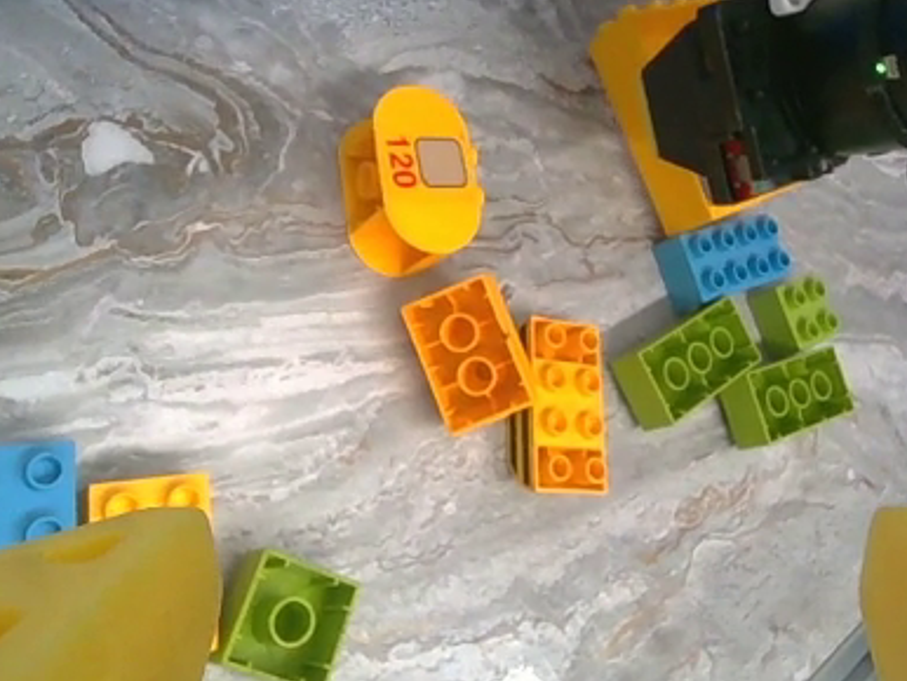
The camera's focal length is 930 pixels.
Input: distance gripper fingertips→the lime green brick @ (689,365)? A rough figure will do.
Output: 29 centimeters
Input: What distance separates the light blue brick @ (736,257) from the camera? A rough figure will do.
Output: 42 centimeters
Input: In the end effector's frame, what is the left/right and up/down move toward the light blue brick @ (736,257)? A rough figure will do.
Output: 9 centimeters right; 13 centimeters down
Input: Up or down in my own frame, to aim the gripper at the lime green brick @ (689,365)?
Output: down
